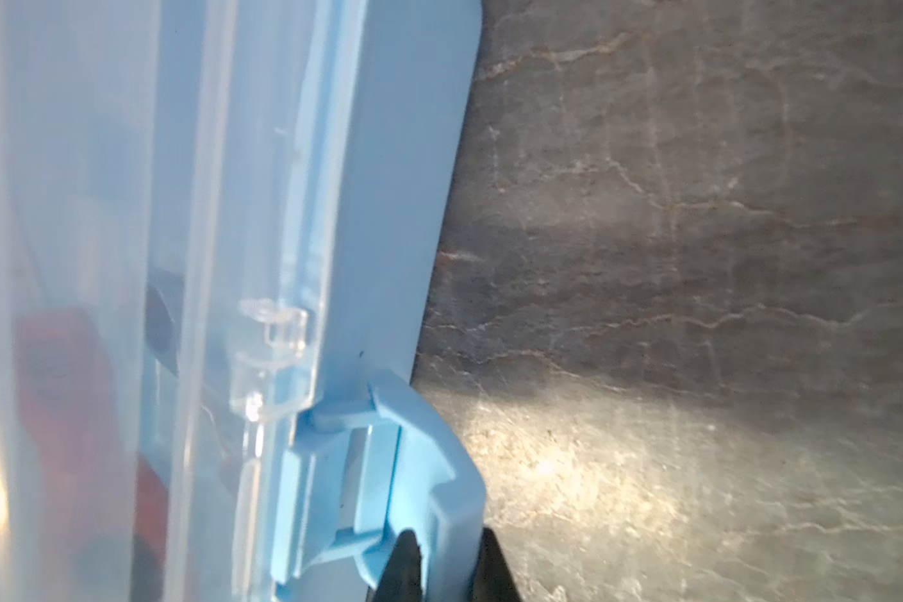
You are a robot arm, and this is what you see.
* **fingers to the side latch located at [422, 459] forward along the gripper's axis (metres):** 0.006
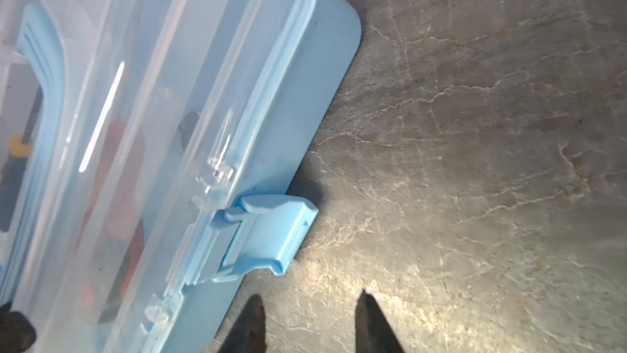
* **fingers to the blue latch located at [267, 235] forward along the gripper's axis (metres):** 0.075
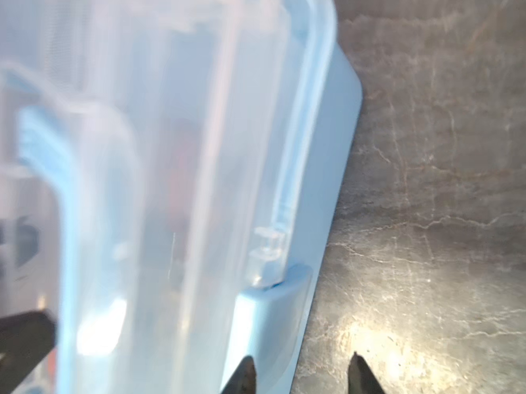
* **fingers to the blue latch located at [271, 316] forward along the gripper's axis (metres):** 0.014
